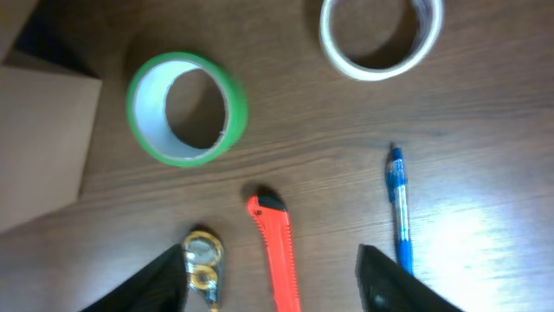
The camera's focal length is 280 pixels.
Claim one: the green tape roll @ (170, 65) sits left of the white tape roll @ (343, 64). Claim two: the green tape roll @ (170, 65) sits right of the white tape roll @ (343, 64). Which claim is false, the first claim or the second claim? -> the second claim
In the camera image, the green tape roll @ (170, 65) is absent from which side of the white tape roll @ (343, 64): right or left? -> right
